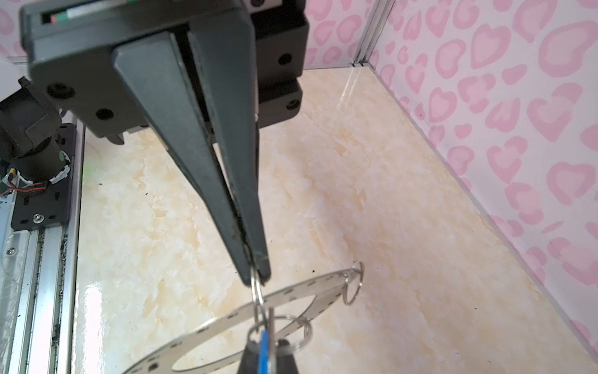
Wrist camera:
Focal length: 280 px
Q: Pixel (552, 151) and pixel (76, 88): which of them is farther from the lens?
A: Pixel (552, 151)
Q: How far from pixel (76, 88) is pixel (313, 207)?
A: 43.4 cm
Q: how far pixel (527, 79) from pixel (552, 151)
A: 12.3 cm
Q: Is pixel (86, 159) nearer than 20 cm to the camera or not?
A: Nope
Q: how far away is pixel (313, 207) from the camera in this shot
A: 50.5 cm
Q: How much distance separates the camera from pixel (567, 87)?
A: 49.4 cm
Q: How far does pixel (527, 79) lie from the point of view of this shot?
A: 53.8 cm
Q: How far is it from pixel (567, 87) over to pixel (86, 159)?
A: 78.8 cm
